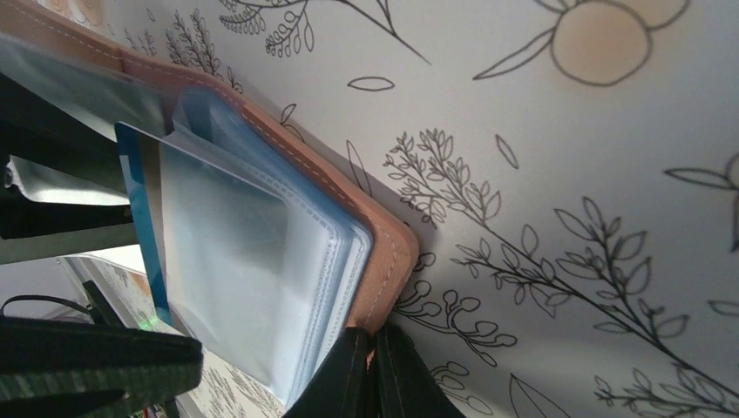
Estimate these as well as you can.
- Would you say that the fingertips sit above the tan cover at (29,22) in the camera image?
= no
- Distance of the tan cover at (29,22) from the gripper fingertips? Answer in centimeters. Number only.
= 12.3
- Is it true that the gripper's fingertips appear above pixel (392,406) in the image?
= yes
